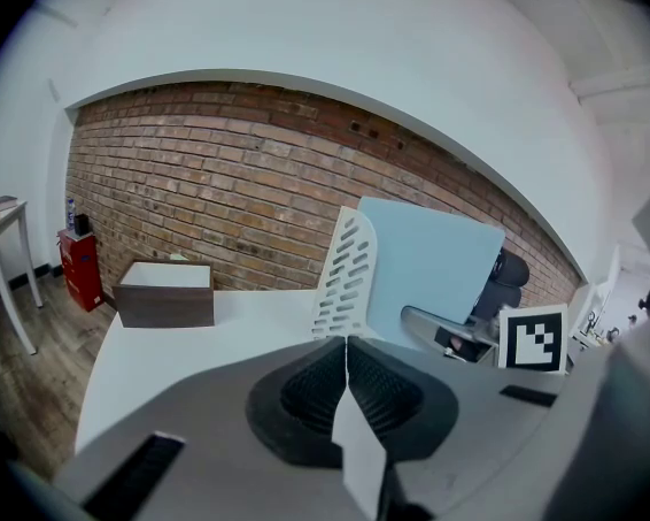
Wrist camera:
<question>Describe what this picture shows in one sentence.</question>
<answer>A wide-angle view from above a gripper shows a white table with a brown box, a white piece with slots, a light blue panel and a black-and-white square marker, in front of a brick wall.</answer>
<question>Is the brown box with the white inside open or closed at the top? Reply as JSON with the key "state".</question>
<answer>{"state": "open"}</answer>
<question>Quick one: the spot at (486, 267) or the file holder at pixel (345, 270), which is farther out from the camera?</question>
<answer>The file holder at pixel (345, 270)</answer>
<question>Work out how far the spot at (486, 267) is from the file holder at pixel (345, 270).</question>
<answer>Roughly 20.7 cm</answer>
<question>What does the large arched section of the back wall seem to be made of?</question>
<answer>It seems to be made of brick.</answer>
